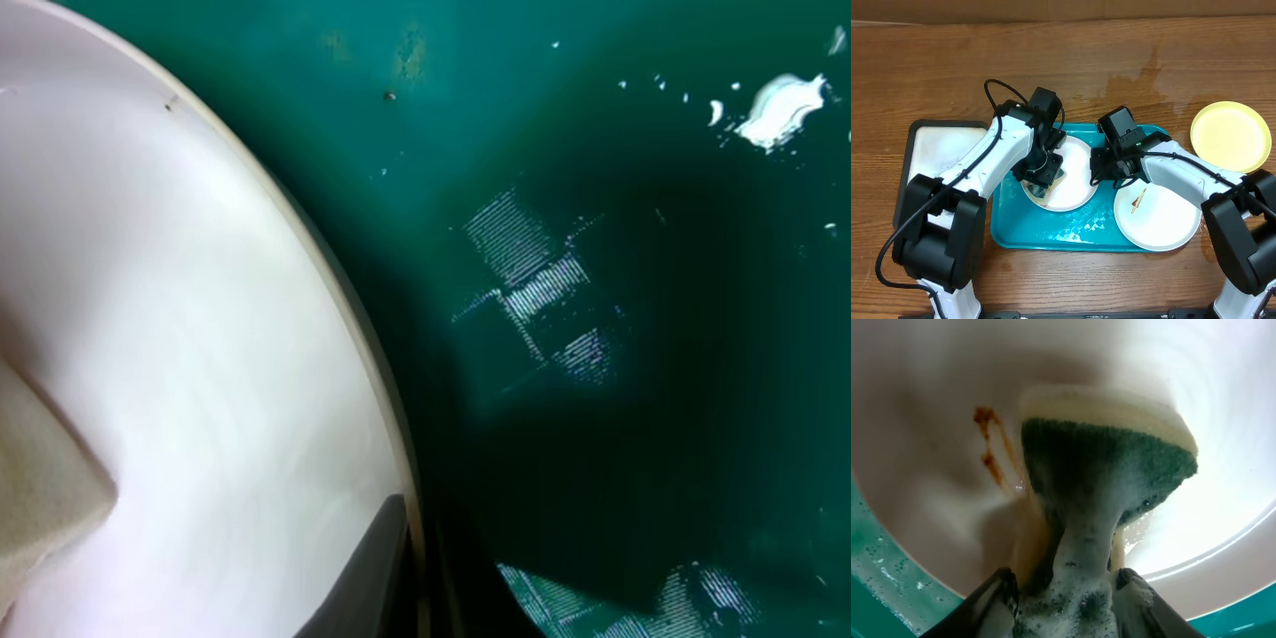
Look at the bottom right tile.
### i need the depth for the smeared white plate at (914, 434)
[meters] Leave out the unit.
0.104

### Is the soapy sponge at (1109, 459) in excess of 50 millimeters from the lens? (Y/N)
Y

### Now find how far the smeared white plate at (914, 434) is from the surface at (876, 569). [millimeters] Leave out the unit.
72

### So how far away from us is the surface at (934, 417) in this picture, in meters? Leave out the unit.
0.102

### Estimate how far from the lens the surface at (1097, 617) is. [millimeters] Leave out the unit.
97

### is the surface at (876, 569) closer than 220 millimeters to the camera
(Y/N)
Y

